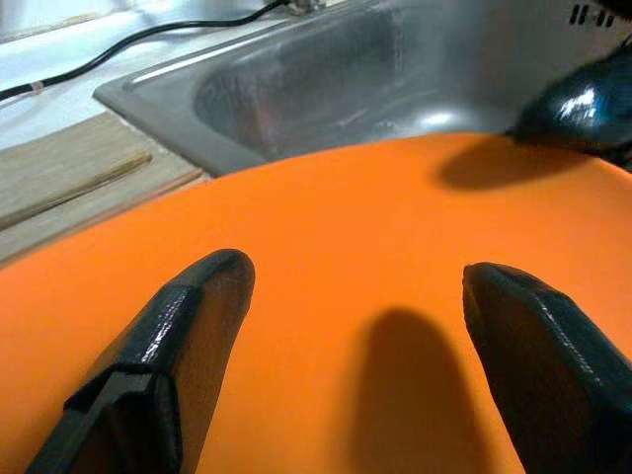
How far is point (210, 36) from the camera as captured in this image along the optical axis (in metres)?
0.403

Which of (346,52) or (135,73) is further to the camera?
(346,52)

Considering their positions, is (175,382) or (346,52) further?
(346,52)

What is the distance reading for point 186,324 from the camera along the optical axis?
0.219 feet

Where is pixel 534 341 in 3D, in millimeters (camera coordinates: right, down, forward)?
(38, 18, 71)

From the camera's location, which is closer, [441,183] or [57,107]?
[441,183]

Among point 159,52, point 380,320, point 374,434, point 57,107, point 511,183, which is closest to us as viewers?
point 374,434

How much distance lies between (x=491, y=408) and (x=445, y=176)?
0.081 metres

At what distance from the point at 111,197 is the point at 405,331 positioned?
0.572ft

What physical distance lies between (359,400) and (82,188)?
0.200 metres

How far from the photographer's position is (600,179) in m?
0.134

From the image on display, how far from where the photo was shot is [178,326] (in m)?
0.066

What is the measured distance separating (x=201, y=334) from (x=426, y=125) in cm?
55.3

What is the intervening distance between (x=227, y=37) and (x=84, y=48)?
134 mm

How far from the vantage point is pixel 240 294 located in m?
0.095

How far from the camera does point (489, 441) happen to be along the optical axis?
85 mm

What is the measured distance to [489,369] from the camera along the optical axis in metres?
0.086

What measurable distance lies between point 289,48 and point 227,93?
92 mm

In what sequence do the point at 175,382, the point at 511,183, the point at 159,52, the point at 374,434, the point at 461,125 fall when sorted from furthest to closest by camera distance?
the point at 461,125
the point at 159,52
the point at 511,183
the point at 374,434
the point at 175,382

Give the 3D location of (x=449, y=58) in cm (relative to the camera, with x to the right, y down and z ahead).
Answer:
(17.7, -25.1, 53.9)

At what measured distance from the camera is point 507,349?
0.080 metres

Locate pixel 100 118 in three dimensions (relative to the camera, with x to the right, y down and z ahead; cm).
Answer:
(-15.9, -8.8, 28.1)

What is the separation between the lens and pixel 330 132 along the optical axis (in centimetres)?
48.5
